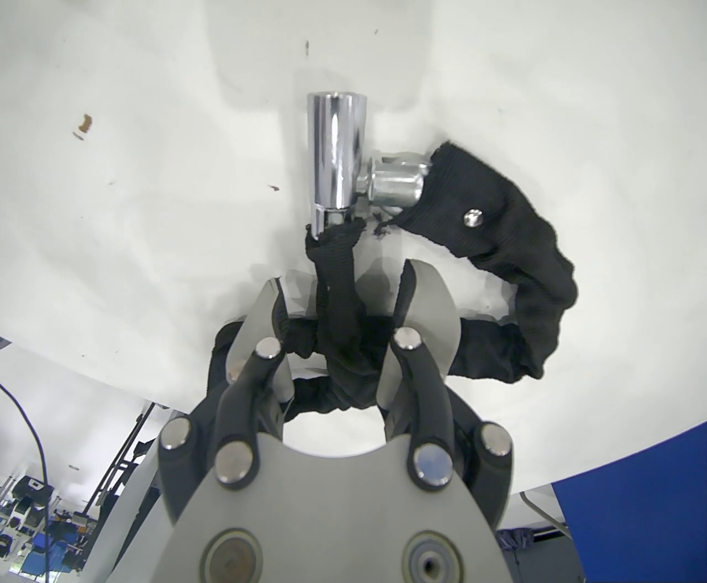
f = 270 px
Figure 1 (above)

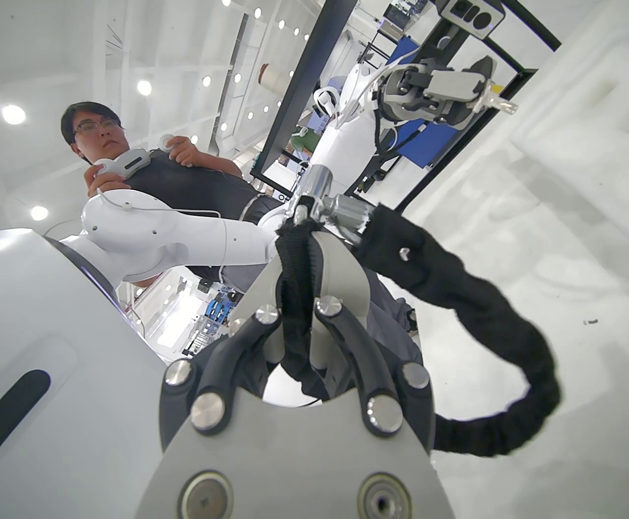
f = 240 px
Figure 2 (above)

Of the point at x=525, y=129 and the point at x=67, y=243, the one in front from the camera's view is the point at x=67, y=243.
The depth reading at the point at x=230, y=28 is 415 centimeters.
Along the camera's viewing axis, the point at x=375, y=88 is 27 centimeters out.
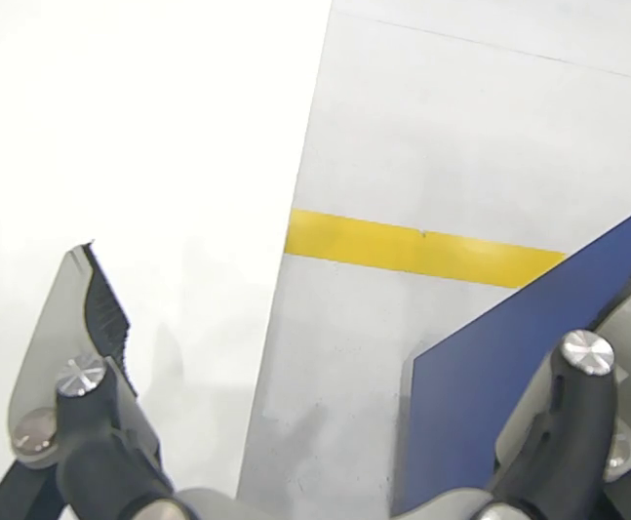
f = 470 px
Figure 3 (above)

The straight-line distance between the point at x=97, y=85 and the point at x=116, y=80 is 1 centimeter.
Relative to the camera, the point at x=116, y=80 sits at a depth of 27 centimeters.
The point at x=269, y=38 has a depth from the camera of 29 centimeters.
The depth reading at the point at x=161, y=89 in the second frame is 380 centimeters.
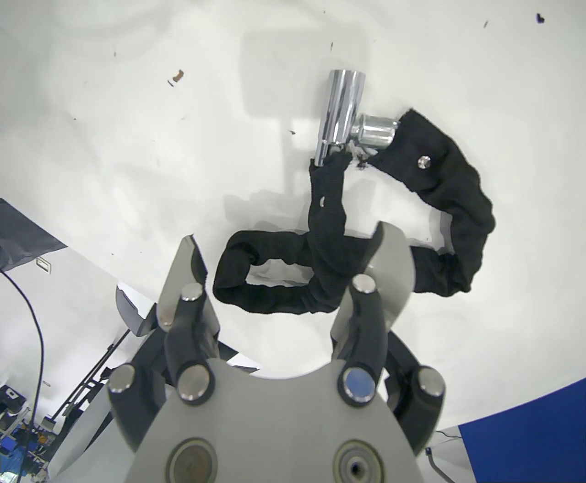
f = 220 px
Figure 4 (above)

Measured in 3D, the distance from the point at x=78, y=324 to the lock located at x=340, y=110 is 262 centimeters.
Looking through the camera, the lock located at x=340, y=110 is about 11 centimeters away.
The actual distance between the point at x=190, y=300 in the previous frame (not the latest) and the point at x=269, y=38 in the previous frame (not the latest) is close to 18 centimeters.
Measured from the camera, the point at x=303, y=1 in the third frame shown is 31 centimeters away.
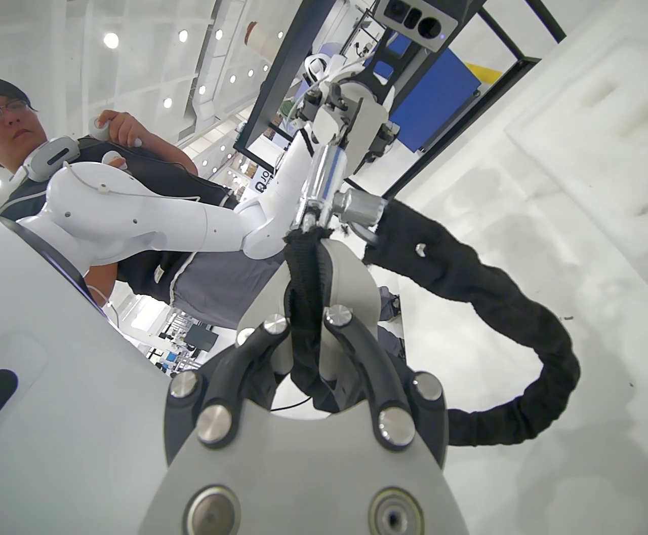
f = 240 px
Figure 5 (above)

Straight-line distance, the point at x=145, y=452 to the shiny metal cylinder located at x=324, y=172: 32 centimeters.
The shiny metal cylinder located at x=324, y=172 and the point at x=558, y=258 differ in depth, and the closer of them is the shiny metal cylinder located at x=324, y=172.
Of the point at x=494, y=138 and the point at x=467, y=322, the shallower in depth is the point at x=467, y=322.
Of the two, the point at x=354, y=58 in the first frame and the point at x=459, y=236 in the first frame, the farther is the point at x=459, y=236 in the first frame.
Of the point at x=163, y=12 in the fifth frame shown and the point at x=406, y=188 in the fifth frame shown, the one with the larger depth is the point at x=163, y=12 in the fifth frame shown.
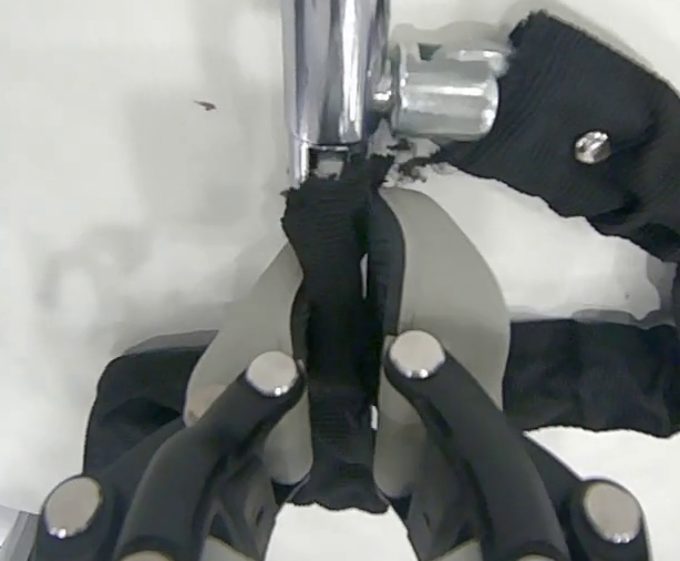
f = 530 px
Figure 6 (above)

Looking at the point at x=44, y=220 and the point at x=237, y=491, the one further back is the point at x=44, y=220.
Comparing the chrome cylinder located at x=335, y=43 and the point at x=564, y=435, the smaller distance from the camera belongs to the chrome cylinder located at x=335, y=43.
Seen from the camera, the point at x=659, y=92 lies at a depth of 9 centimeters.
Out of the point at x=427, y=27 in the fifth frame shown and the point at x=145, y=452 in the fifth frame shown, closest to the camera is the point at x=427, y=27 in the fifth frame shown.
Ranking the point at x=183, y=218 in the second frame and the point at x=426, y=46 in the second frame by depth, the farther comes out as the point at x=183, y=218 in the second frame.
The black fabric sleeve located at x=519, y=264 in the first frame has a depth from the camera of 10 centimeters.
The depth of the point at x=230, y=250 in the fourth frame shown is 16 centimeters.
